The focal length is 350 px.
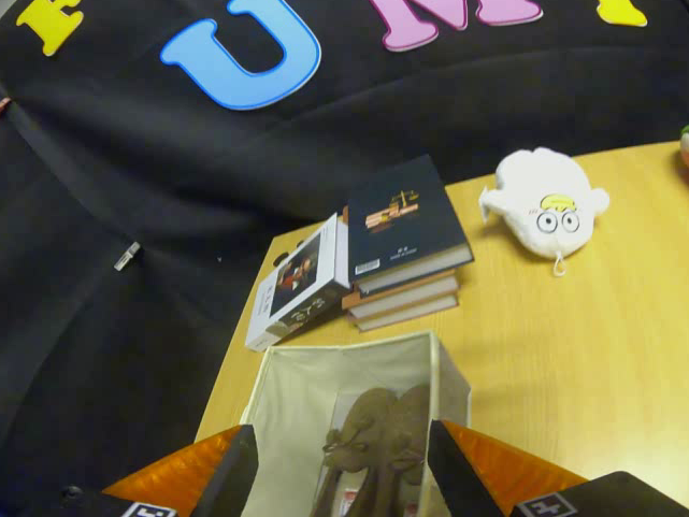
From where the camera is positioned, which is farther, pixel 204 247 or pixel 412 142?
pixel 204 247

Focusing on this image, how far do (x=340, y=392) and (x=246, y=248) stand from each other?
27.54 inches

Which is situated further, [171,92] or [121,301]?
[121,301]

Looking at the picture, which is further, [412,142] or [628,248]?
[412,142]

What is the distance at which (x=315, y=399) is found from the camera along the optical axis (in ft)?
1.487

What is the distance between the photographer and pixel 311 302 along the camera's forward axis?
55.5cm

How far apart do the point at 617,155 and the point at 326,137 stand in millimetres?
646

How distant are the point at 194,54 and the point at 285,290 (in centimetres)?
65.1

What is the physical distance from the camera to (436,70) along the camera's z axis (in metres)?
0.610

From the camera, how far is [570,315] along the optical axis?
0.397m

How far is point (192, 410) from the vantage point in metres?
0.955

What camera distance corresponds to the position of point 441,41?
0.558m

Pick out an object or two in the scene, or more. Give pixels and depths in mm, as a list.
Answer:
- wooden table (614, 362): 316 mm
- open storage box (291, 404): 412 mm

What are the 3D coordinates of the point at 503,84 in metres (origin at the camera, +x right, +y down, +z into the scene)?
(0.329, -0.428, 0.602)

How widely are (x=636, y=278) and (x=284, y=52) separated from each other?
2.577ft

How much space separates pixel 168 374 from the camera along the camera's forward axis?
950mm

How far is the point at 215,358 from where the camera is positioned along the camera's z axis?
1107mm

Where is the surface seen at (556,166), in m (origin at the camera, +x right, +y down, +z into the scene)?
(0.324, -0.172, 0.459)
